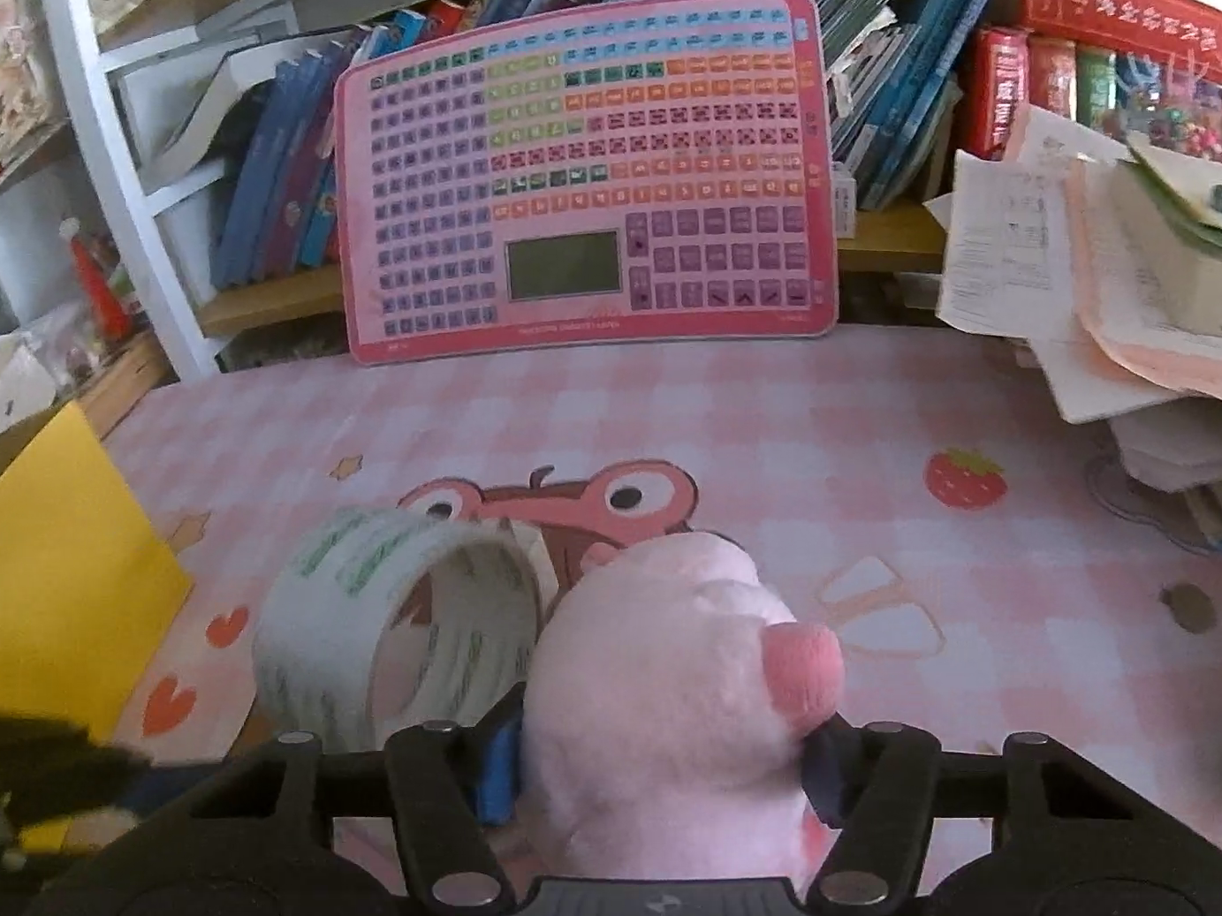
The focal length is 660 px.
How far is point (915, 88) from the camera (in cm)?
32.8
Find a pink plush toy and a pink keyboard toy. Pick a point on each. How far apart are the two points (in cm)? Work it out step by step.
Pink plush toy: at (679, 687), depth ≈ 10.4 cm
Pink keyboard toy: at (595, 173), depth ≈ 33.6 cm
Gap across the image ≈ 23.7 cm
Depth gap = 33.6 - 10.4 = 23.2 cm
Distance = sqrt(gap across the image^2 + depth gap^2) = sqrt(23.7^2 + 23.2^2) = 33.2 cm
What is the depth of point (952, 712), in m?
0.19
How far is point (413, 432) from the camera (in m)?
0.34
